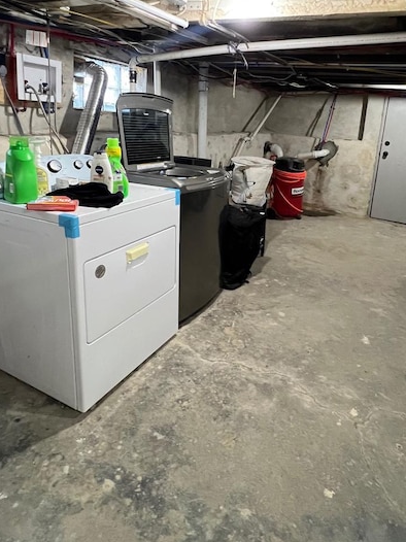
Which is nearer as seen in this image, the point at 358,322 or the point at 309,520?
the point at 309,520

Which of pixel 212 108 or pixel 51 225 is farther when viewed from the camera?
pixel 212 108

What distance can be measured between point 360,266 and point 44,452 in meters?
2.91

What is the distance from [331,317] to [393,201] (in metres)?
2.97

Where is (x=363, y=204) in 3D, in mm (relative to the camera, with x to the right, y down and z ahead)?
(2353, -1008, 4812)

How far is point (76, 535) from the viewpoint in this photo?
1348mm

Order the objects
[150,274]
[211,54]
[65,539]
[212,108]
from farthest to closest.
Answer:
[212,108] > [211,54] > [150,274] > [65,539]

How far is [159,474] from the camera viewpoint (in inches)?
60.4

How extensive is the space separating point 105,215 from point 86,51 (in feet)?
5.27

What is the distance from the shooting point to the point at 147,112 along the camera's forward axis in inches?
89.9

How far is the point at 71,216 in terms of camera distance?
1413mm

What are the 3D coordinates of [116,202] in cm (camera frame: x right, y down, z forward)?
(-40, -34, 160)

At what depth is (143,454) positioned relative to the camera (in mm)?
1606

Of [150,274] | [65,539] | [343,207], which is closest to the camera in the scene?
[65,539]

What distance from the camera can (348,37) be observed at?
6.15 feet

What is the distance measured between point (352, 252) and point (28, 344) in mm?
3130

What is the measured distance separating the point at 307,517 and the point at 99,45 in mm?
2939

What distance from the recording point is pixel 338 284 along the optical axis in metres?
3.00

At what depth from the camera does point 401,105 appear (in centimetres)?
409

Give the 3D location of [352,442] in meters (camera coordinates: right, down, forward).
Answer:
(0.67, 0.73, 1.66)

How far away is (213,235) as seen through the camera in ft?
8.06

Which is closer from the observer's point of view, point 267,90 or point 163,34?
point 163,34

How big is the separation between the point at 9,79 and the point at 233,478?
2332 millimetres
